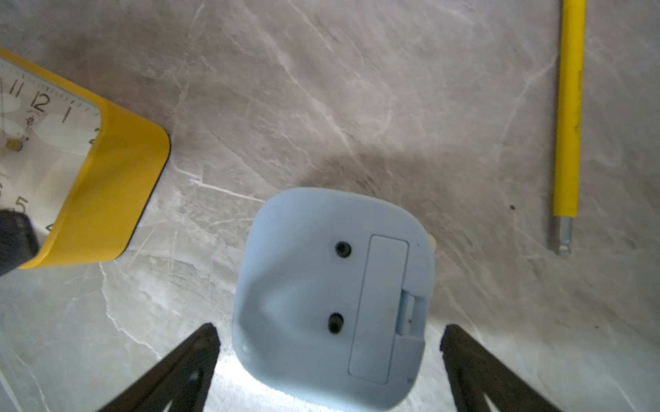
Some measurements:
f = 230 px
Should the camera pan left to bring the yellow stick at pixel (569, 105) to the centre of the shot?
no
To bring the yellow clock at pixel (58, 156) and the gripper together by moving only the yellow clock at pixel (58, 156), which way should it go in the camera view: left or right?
right
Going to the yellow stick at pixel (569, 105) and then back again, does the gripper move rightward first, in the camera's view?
yes
